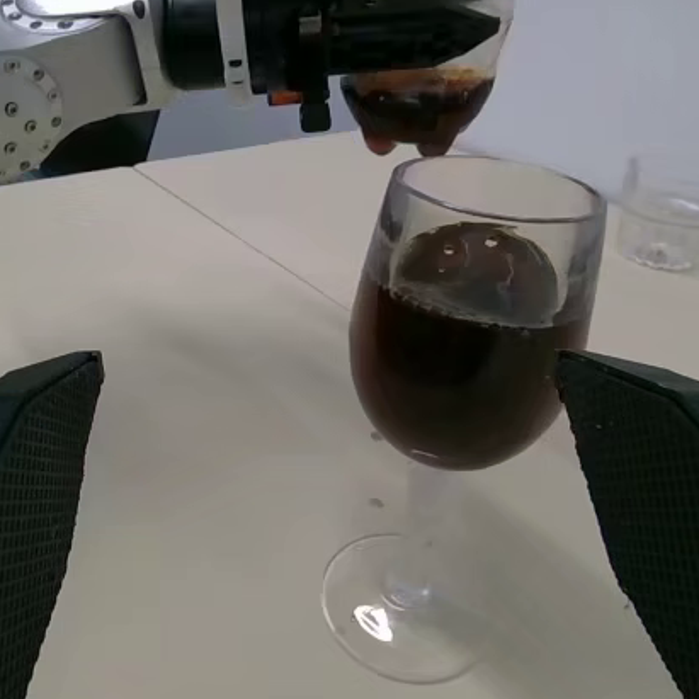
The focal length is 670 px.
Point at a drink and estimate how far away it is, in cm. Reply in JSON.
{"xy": [426, 107], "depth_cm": 28.8}
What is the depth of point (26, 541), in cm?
7.3
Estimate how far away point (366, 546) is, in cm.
30.0
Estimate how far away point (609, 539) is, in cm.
8.7
